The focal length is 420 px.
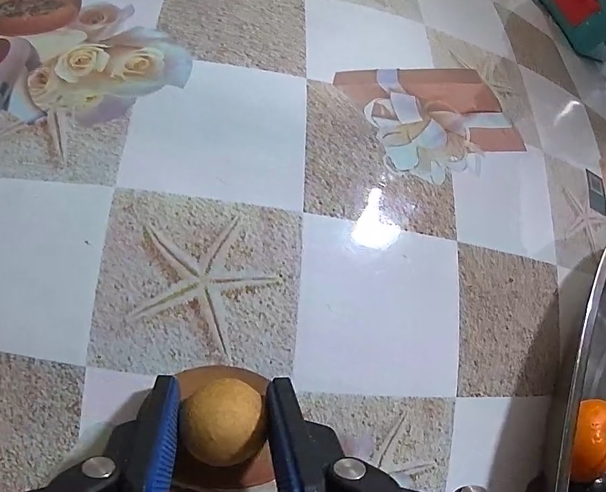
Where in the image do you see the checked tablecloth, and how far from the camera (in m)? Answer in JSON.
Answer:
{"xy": [232, 123], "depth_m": 0.155}

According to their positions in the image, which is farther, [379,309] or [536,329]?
[536,329]

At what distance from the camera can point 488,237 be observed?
0.175 m

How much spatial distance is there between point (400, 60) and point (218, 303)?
146mm

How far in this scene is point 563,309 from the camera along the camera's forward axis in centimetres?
18.0

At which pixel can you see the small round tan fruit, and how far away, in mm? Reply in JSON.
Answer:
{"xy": [224, 427], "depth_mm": 103}

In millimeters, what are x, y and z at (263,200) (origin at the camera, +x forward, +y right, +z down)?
(149, -14, -16)

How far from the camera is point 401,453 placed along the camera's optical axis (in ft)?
0.452

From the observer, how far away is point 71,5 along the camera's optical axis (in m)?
0.153

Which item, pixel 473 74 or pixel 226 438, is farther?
pixel 473 74

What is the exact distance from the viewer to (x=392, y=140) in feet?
0.569

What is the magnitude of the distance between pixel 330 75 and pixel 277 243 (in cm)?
8.2

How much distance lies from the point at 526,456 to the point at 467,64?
19.5 cm

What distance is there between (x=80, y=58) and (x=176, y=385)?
13.7 cm

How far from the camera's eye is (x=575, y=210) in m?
0.201

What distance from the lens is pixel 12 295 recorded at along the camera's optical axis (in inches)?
4.51

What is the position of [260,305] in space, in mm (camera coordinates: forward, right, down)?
(138, -14, 20)

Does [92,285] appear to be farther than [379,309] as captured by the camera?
No

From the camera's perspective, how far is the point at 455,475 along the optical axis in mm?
141
